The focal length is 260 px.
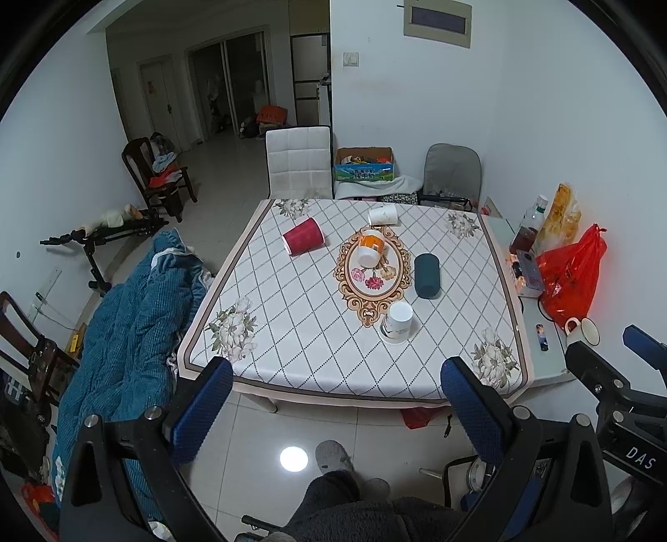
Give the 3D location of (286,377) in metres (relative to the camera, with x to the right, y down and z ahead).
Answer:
(-0.106, 0.202, 0.517)

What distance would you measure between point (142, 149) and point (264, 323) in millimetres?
2703

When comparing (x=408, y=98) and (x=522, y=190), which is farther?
(x=408, y=98)

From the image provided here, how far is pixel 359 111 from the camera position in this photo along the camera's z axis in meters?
1.288

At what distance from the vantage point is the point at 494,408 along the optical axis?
0.229ft

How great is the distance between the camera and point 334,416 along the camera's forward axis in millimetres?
1096

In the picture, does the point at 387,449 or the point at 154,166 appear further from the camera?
the point at 154,166

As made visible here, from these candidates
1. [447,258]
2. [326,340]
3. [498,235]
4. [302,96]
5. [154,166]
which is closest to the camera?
[326,340]

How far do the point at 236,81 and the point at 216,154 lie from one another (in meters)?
1.494

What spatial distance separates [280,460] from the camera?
945 mm

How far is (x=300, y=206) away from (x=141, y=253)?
1.977 meters

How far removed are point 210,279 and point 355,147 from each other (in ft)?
3.878

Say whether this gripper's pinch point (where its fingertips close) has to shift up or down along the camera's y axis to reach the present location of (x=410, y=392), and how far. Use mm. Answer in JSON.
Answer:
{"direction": "down", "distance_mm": 198}

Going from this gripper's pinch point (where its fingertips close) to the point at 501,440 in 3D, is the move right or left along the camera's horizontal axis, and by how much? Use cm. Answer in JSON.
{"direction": "right", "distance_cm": 5.4}

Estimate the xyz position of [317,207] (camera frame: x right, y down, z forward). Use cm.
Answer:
(-6.6, -28.5, 92.1)

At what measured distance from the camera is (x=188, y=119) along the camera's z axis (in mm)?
3500

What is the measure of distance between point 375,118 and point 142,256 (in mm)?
2260

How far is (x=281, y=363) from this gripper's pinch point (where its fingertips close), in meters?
0.445

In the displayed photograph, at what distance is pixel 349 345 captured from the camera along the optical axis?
0.565m

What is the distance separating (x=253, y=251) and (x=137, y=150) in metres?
2.404

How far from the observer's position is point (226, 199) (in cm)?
242.6

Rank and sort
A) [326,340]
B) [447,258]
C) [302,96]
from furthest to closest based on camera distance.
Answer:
[302,96] > [447,258] > [326,340]

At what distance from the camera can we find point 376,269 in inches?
28.09

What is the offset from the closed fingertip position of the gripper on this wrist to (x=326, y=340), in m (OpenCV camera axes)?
(-0.020, 0.095, 0.442)

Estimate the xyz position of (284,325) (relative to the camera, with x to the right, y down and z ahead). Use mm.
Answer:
(-122, 100, 600)

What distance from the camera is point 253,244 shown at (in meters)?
0.795

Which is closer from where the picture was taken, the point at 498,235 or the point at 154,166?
the point at 498,235
